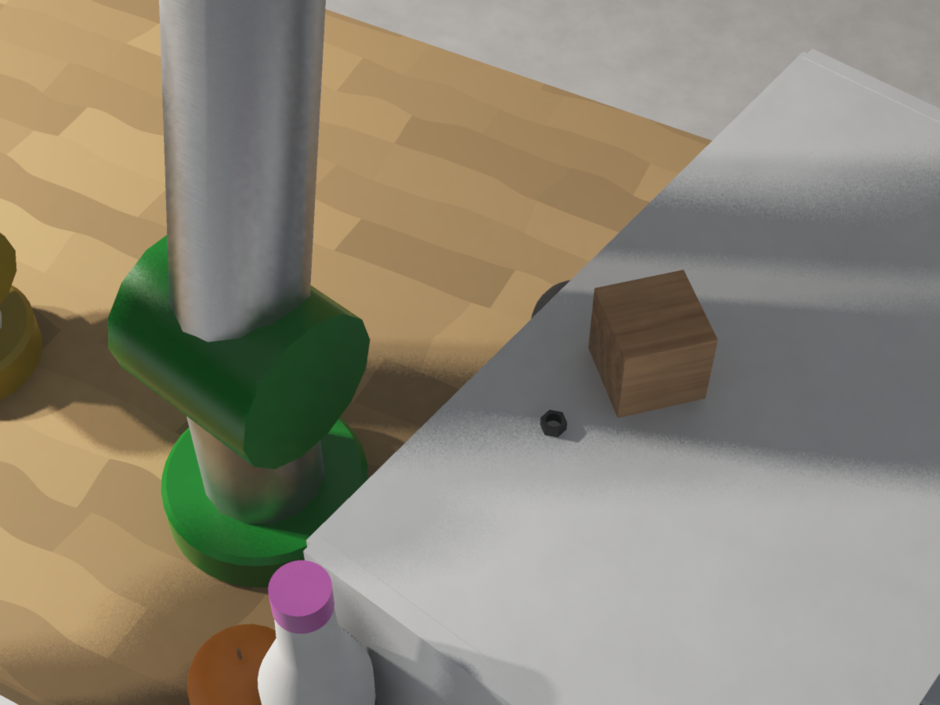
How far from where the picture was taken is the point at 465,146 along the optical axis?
1213 mm

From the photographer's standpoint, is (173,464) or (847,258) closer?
(847,258)

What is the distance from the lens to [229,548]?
0.93 meters

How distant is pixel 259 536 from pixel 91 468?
151 mm

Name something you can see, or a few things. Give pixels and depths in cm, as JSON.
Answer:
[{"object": "nut", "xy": [555, 417], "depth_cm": 80.6}]

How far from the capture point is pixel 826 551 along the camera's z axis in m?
0.76

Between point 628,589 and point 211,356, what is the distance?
26.0cm

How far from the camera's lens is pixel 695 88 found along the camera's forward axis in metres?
2.30

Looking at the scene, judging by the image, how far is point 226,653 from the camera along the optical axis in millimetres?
854

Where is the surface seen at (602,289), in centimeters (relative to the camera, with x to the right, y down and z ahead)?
(7.2, -3.4, 80.0)

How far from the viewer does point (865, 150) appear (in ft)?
3.09

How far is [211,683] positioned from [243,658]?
0.02 meters

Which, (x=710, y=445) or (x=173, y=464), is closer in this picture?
(x=710, y=445)

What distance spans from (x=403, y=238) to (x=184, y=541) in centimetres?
32.1

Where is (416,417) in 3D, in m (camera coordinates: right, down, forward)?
(-0.038, 0.046, 1.039)

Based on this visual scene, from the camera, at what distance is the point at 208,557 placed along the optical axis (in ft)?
3.06

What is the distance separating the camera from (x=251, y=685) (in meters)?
0.84

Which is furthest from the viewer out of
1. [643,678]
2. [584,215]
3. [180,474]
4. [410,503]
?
[584,215]
